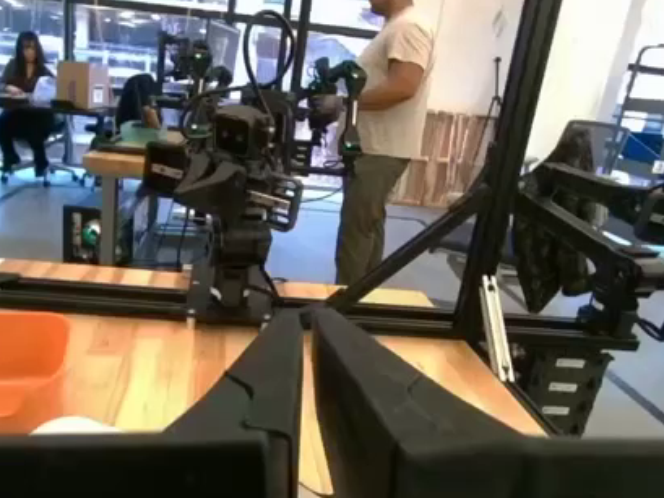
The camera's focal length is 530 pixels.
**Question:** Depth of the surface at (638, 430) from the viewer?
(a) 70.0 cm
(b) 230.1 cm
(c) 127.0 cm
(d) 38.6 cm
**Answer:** b

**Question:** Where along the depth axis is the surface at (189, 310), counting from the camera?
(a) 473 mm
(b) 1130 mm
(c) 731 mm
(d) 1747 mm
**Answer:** c

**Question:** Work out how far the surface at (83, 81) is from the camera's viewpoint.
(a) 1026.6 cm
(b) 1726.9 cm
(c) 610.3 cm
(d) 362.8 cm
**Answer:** d

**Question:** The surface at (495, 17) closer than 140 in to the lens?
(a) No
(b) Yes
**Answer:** a

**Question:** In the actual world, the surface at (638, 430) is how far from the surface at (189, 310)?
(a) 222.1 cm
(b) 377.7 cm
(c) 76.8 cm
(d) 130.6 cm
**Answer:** a

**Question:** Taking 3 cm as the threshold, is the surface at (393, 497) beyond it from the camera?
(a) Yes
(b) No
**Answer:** a

